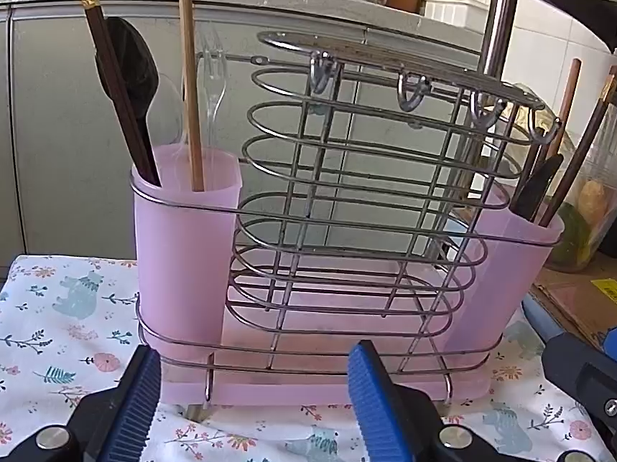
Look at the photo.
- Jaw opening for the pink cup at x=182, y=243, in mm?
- roughly 54 mm
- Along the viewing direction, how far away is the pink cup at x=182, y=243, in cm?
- Depth: 23.4 cm.
